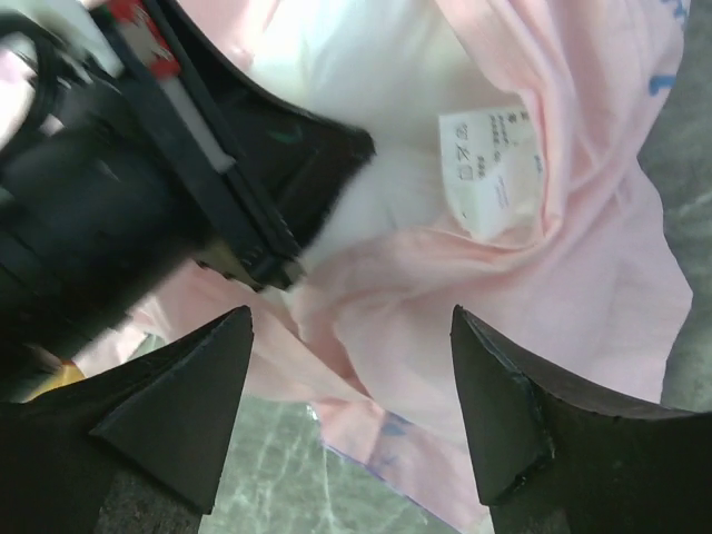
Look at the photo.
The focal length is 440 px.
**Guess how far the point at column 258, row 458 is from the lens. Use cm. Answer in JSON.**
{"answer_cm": 43}

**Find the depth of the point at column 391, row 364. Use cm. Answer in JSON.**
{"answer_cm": 21}

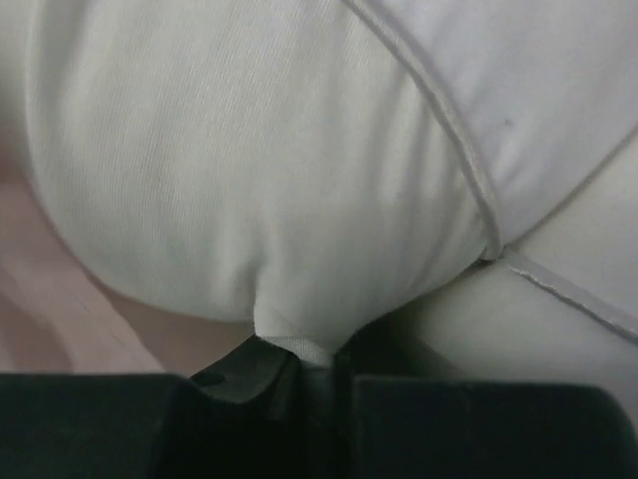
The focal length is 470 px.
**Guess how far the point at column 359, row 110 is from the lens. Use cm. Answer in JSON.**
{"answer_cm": 8}

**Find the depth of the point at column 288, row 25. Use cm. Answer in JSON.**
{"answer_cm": 8}

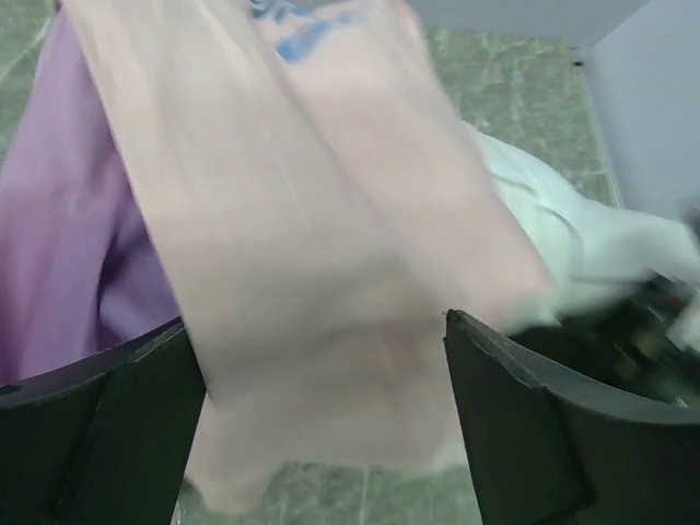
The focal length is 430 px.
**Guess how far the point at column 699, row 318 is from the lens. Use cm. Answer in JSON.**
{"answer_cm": 21}

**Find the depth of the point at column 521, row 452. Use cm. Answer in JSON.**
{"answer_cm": 9}

